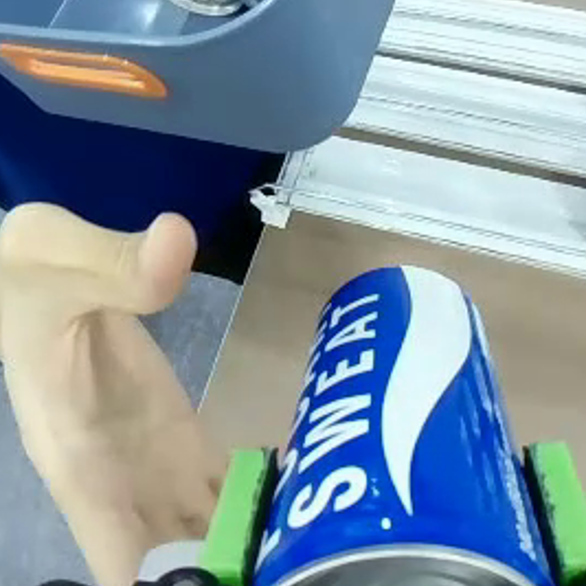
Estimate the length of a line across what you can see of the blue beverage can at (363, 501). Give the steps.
Physical span: about 4.1 cm
Opposite edges: (273, 501), (530, 501)
Apparent span = 530 - 273 = 257 px
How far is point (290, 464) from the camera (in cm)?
13.0
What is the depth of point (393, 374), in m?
0.14
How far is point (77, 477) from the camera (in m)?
0.25
